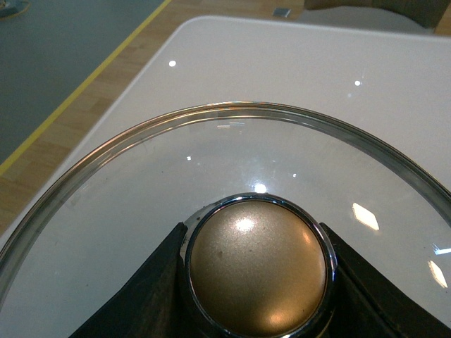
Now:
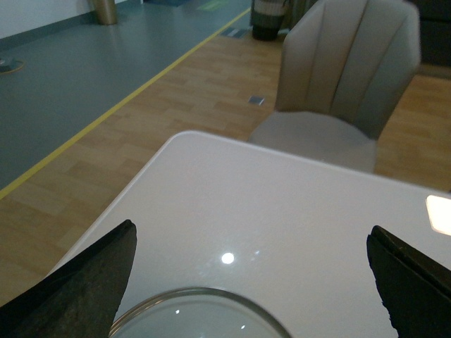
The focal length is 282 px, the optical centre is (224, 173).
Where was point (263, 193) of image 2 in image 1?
[297, 71]
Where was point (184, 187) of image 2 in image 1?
[199, 73]
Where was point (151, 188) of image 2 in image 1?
[161, 78]
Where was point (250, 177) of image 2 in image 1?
[279, 56]
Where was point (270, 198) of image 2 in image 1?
[305, 76]
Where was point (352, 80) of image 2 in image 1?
out of view
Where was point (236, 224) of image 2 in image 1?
hidden
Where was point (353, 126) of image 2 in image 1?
[402, 15]
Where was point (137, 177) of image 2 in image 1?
[144, 68]
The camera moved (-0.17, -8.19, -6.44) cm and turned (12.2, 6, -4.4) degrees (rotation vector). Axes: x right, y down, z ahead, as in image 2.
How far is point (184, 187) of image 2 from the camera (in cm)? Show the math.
In image 1: (199, 73)
Lens distortion: small
Corrected for the turn = (199, 73) rotated by (-12.2, -6, 4.4) degrees = (176, 133)
Parallax in y = 133 - 187 = -54 px
Pixels from centre = 133 - 173 = -40 px
Depth = (focal length · move down - pixels from centre · move ahead) / parallax = (282 · (-8.19) - (-40) · (-6.44)) / (-54) = (-2309.58 - 257.6) / (-54) = -2567.18 / (-54) = 47.5 cm
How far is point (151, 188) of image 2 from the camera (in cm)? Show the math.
In image 1: (161, 78)
Lens distortion: small
Corrected for the turn = (161, 78) rotated by (-12.2, -6, 4.4) degrees = (138, 134)
Parallax in y = 134 - 188 = -54 px
Pixels from centre = 134 - 173 = -39 px
Depth = (focal length · move down - pixels from centre · move ahead) / parallax = (282 · (-8.19) - (-39) · (-6.44)) / (-54) = (-2309.58 - 251.16) / (-54) = -2560.74 / (-54) = 47.4 cm
